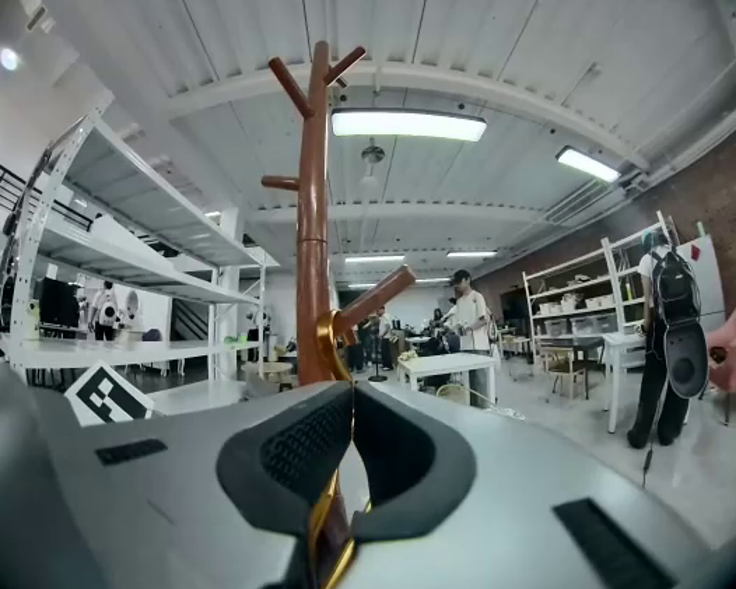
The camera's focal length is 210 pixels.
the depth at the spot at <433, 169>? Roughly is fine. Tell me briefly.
Approximately 230 cm.
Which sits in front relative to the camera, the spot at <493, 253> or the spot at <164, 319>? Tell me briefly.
The spot at <164, 319> is nearer.
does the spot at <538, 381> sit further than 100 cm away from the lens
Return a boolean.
True
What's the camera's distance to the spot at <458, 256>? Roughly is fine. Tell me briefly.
Estimated at 454 cm.
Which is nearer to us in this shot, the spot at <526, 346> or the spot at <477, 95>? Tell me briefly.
The spot at <477, 95>, by the look of it.
